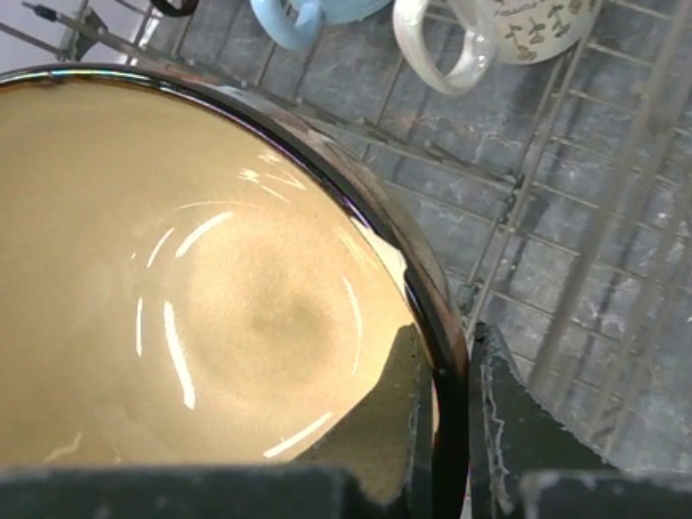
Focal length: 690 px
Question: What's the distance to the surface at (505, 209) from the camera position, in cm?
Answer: 45.4 centimetres from the camera.

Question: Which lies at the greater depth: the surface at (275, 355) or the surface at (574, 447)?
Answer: That's the surface at (275, 355).

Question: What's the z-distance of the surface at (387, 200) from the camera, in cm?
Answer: Somewhere near 12.0 centimetres.

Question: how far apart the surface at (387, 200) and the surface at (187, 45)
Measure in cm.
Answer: 54.6 centimetres

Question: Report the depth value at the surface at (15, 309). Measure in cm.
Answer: Looks like 17.8 centimetres.

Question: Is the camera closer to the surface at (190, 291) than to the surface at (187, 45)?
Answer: yes

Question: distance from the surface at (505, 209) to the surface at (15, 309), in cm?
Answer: My estimate is 33.5 centimetres.

